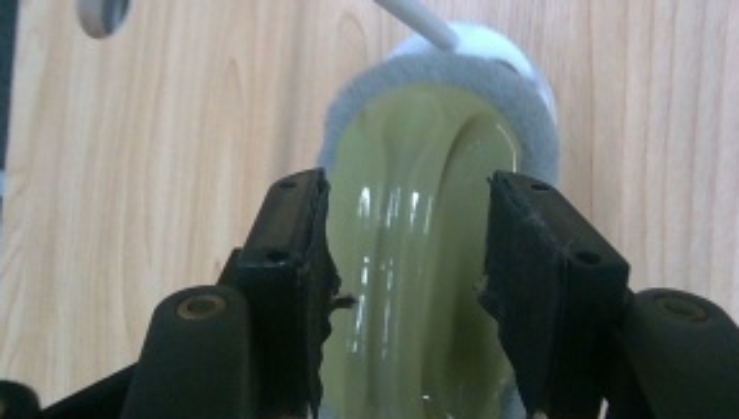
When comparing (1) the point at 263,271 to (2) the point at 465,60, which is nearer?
(1) the point at 263,271

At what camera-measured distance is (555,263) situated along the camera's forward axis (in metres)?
0.076

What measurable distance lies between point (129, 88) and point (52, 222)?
3.89 inches

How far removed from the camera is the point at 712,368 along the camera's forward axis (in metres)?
0.061

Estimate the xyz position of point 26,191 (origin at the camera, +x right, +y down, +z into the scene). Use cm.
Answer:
(-21.4, -1.1, 34.1)

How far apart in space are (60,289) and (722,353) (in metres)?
0.344

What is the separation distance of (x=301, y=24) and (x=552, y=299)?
205 millimetres

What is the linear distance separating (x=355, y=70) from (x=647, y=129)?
0.115 meters

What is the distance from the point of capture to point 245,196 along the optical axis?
0.857 feet

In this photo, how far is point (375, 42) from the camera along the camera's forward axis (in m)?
0.231

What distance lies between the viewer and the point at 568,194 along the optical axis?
0.644ft

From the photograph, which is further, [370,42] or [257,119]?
[257,119]

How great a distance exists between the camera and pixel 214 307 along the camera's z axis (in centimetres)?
7.2

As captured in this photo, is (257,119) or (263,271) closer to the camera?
(263,271)

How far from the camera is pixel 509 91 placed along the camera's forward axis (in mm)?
164

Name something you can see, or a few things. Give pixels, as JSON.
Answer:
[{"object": "yellowish dish", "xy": [416, 289]}]

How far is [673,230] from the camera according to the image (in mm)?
181

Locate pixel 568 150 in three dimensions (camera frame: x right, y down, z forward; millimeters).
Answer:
(70, -21, 196)
